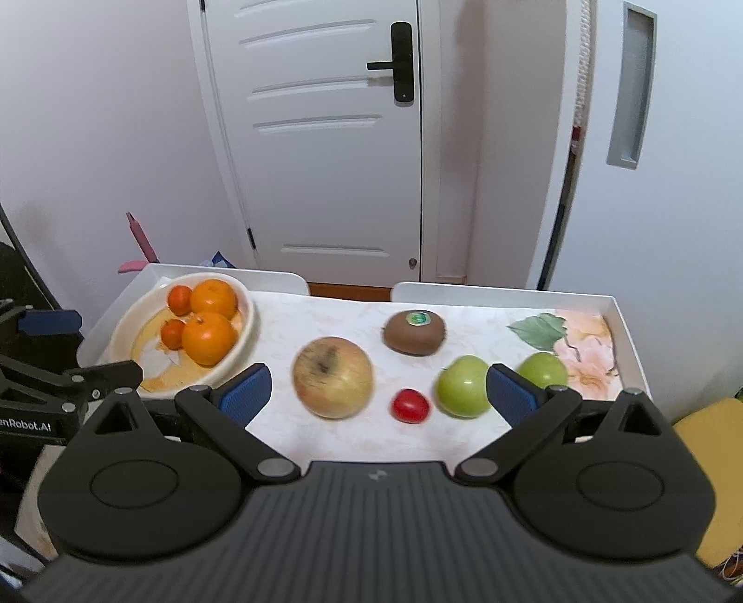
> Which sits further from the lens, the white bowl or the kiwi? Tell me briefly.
The white bowl, by depth.
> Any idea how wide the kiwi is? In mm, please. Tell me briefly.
Somewhere near 63 mm.
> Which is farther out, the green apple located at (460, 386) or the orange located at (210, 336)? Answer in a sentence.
The orange is deeper.
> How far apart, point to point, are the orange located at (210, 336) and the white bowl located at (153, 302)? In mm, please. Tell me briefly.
Close to 160 mm.
